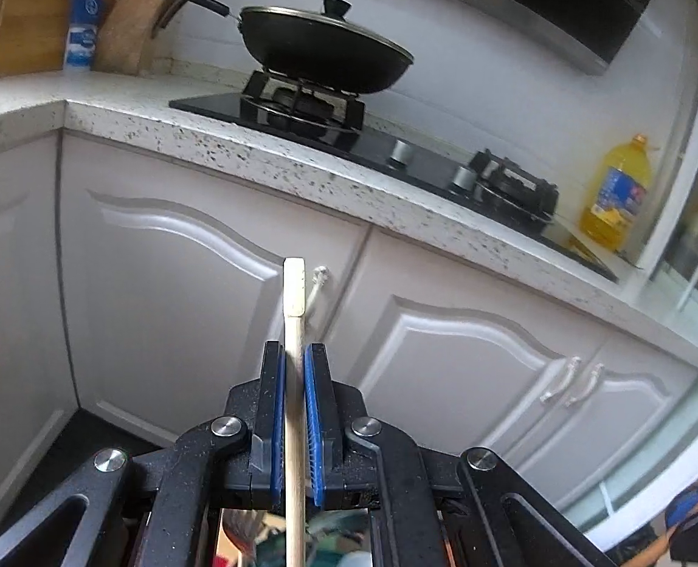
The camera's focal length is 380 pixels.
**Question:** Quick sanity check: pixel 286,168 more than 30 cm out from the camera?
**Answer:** yep

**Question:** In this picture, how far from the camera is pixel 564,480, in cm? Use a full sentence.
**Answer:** The distance from the camera to pixel 564,480 is 74.4 cm.

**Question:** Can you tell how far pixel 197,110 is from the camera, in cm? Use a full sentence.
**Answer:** In this image, the depth of pixel 197,110 is roughly 43.0 cm.

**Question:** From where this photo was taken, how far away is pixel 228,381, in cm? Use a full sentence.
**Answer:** The z-distance from the camera to pixel 228,381 is 58.2 cm.

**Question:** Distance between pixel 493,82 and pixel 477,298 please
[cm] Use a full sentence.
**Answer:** As the crow flies, pixel 493,82 to pixel 477,298 is 66.6 cm.

